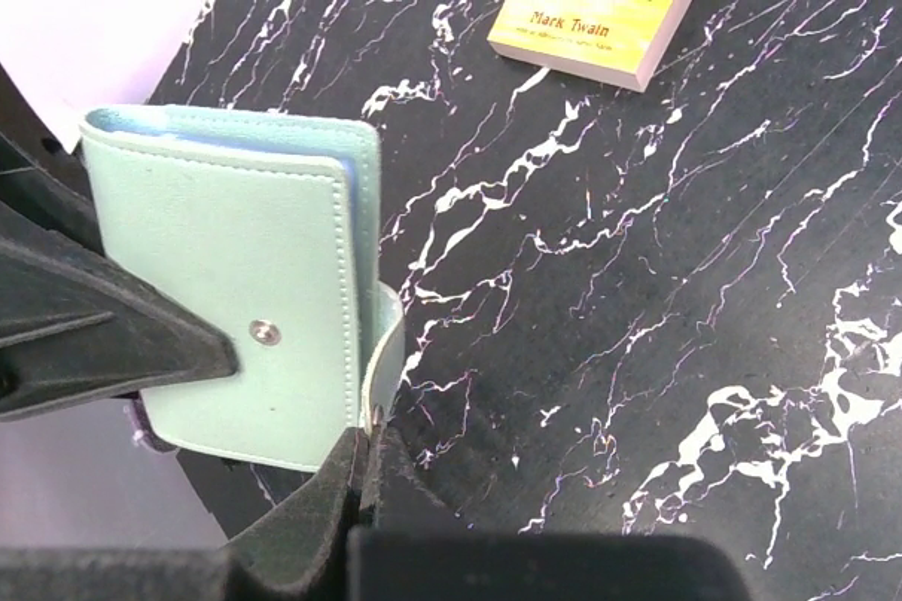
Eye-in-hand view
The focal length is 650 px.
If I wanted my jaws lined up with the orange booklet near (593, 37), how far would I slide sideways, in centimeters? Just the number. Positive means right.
+12.2
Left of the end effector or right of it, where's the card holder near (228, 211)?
left
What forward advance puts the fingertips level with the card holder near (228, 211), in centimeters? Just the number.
4.4
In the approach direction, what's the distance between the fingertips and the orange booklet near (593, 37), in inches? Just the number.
11.8
